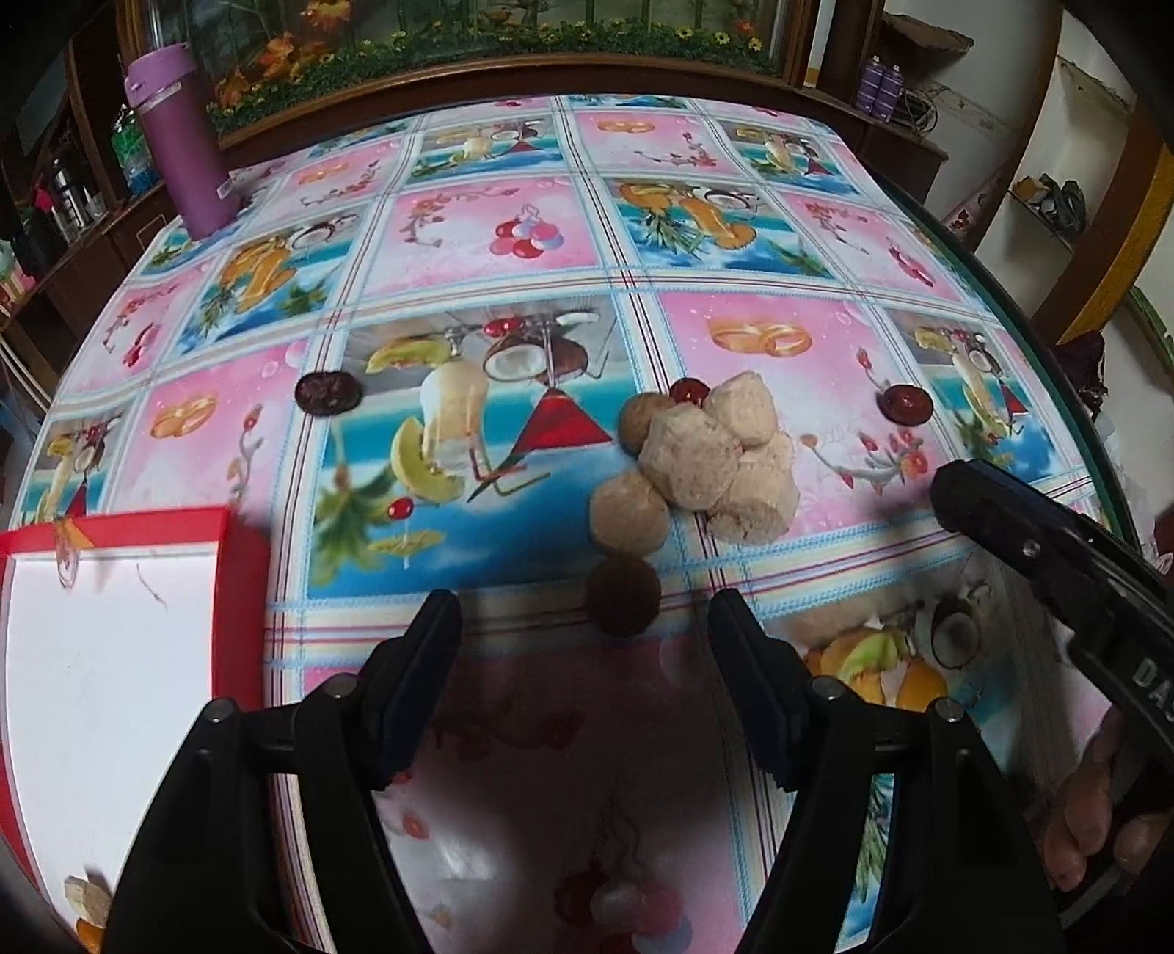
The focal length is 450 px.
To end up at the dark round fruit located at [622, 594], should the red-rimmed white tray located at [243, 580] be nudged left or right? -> right
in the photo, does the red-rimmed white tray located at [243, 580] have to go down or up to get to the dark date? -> up
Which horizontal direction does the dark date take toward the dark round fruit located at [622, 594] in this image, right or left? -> right
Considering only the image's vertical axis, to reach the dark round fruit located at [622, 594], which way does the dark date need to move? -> down
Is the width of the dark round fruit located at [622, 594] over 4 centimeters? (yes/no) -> no
